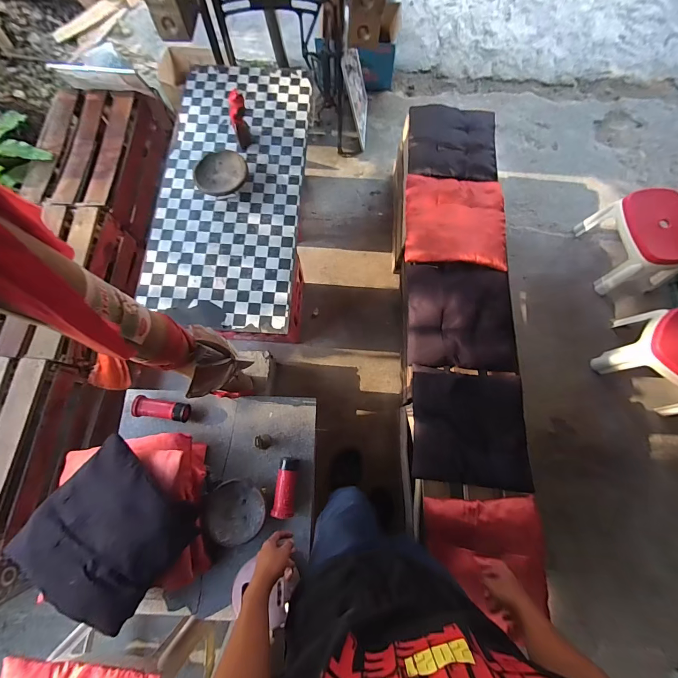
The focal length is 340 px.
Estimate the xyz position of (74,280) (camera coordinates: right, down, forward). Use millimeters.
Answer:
(-283, -62, 366)

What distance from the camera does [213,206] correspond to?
3.608 ft

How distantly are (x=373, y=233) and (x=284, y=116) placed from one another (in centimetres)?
67.5

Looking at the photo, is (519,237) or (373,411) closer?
(373,411)

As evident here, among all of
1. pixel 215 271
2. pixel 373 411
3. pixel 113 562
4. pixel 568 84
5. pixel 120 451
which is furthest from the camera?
pixel 568 84

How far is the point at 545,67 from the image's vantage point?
197.9 cm

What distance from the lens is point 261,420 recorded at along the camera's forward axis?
107.5 cm

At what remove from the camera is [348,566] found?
0.56 m

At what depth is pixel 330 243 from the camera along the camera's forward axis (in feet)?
5.58

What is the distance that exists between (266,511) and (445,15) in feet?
9.16

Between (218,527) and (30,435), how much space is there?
70.1 cm

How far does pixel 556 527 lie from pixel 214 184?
193.4cm

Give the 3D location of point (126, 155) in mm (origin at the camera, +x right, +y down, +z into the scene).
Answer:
(-932, -804, 1505)

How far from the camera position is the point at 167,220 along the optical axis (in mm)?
1081

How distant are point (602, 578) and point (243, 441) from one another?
1604 mm

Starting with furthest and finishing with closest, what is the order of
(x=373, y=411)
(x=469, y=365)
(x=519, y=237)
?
(x=519, y=237), (x=373, y=411), (x=469, y=365)

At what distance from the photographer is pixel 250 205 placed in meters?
1.10

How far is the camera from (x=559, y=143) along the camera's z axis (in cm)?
185.5

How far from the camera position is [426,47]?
2011 mm

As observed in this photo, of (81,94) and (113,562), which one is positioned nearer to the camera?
(113,562)

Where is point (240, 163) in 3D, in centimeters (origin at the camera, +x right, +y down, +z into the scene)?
(-30.8, -54.9, 107.0)

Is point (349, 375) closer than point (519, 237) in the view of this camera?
Yes

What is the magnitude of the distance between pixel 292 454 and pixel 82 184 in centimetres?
140.5
